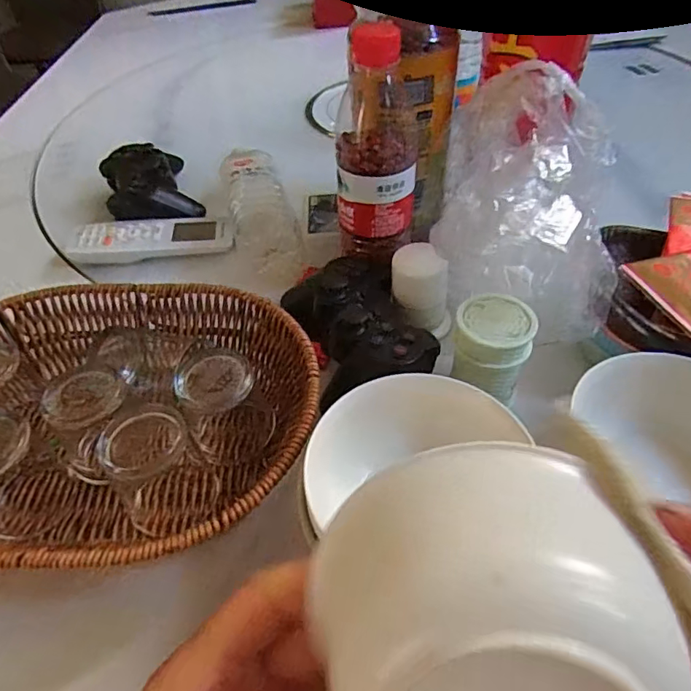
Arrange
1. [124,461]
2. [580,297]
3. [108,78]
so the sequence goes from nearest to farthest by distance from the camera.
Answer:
1. [124,461]
2. [580,297]
3. [108,78]

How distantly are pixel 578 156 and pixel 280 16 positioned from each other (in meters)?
1.090

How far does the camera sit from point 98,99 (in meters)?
0.894

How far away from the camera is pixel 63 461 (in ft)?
1.088

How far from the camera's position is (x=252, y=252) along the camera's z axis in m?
0.461

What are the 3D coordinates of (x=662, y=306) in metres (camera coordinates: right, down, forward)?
(0.200, -0.025, 0.325)

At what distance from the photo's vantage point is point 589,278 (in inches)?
13.44

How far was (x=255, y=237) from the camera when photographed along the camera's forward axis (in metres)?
0.460

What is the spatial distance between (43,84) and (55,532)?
959 millimetres

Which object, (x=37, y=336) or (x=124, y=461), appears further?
(x=37, y=336)

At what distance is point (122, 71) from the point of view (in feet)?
3.316

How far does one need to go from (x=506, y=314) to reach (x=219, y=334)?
205 mm

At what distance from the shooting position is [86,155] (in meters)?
0.736

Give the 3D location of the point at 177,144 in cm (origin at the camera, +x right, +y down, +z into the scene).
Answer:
(-23.6, -28.2, 72.4)

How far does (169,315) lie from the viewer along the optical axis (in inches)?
15.22

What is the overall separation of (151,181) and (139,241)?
82 millimetres

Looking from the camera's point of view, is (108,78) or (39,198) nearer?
(39,198)

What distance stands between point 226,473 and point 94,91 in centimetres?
87.8

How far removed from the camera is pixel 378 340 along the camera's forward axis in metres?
0.359

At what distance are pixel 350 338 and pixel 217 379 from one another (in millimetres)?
103

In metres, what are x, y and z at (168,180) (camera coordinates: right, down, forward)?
(-0.193, -0.181, 0.564)

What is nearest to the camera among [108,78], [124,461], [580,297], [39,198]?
[124,461]

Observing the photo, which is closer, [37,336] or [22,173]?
[37,336]
